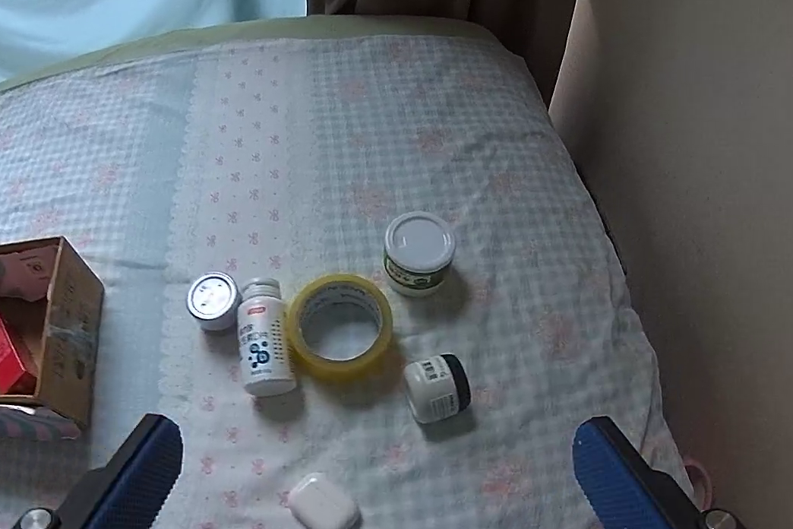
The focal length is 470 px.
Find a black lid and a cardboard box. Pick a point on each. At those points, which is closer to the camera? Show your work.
Black lid: pixel (450, 359), depth: about 38.4 cm
Cardboard box: pixel (50, 298), depth: about 34.2 cm
Comparison: 34.2 < 38.4
Closer to the camera: cardboard box
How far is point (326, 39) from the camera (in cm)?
65.6
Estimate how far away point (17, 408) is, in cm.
29.9
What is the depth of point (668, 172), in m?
0.542
